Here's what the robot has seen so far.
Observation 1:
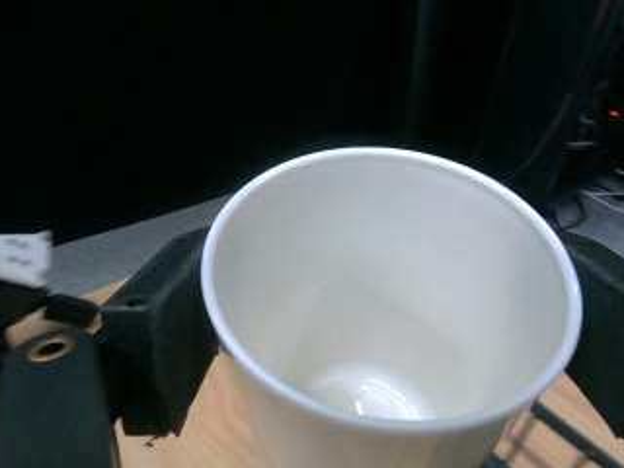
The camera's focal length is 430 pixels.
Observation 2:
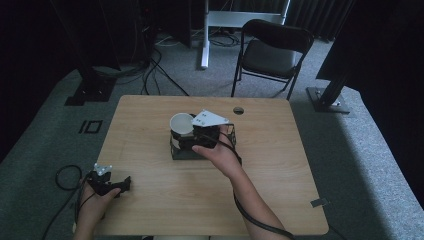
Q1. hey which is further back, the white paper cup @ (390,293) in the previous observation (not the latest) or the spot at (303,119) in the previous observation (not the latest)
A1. The spot at (303,119) in the previous observation (not the latest).

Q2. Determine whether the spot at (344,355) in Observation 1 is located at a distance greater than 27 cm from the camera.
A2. Nope.

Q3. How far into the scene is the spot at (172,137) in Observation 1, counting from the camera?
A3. 109.0 cm.

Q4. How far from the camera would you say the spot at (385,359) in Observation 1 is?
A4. 14.5 cm.

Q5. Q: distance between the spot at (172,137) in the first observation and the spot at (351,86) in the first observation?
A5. 57.8 cm.

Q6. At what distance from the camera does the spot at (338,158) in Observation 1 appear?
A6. 10.2 cm.

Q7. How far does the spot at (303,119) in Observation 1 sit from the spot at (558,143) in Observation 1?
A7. 82.8 cm.

